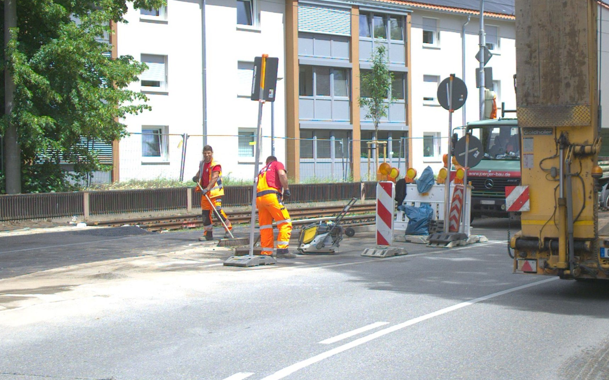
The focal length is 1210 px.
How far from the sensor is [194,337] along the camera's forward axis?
10663 millimetres

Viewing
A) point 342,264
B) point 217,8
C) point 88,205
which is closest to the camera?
point 342,264

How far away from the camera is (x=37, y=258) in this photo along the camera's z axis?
1773 cm

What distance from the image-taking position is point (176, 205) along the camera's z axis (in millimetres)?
31896

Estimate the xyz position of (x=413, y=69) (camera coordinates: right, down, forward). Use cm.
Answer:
(482, -532, 5366)

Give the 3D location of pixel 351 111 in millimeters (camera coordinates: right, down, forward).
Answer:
(1976, -3302, 50989)

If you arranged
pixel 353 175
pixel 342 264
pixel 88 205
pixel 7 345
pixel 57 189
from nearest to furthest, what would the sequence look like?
pixel 7 345 → pixel 342 264 → pixel 88 205 → pixel 57 189 → pixel 353 175

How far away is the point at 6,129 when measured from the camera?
98.3 ft

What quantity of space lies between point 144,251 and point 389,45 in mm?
34562

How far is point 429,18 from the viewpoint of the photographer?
55018 millimetres

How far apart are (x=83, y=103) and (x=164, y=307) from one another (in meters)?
19.5

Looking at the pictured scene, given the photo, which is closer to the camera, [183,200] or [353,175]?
[183,200]

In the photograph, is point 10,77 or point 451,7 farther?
point 451,7

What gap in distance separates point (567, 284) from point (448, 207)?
974cm

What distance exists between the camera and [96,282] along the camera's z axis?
14.6 metres

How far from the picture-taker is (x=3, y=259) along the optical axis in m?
17.6

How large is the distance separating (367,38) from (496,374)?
4320 cm

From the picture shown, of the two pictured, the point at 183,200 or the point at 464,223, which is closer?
the point at 464,223

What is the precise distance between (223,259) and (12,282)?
166 inches

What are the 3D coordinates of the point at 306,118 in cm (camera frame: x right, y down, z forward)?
(7, -287, 4900)

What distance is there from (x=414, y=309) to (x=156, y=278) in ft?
13.2

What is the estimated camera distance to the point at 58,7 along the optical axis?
30.1m

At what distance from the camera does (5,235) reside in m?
23.4
